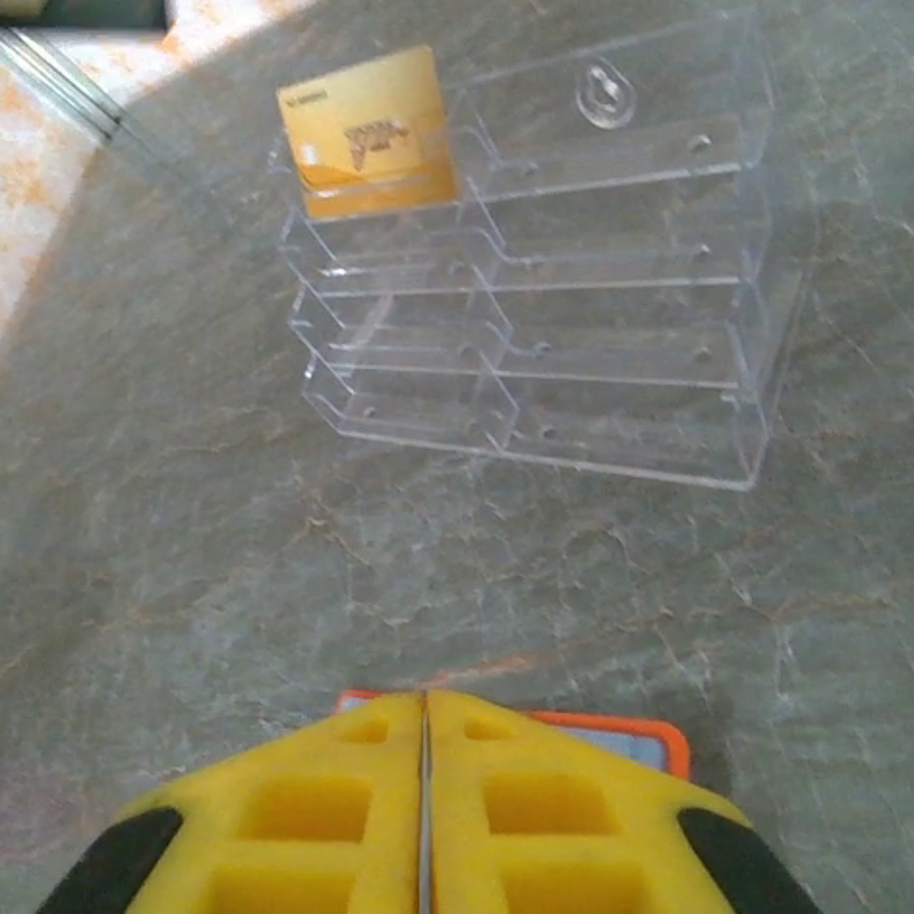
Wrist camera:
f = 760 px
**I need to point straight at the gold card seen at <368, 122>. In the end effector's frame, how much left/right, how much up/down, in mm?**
left: 23, up: 56

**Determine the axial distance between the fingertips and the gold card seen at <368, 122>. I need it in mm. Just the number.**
254

